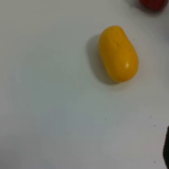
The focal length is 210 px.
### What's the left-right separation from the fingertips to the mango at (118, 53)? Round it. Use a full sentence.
The side offset from the fingertips to the mango at (118, 53) works out to 7 cm right.

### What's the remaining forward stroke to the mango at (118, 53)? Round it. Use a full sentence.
The gripper's remaining advance to be level with the mango at (118, 53) is 25 cm.

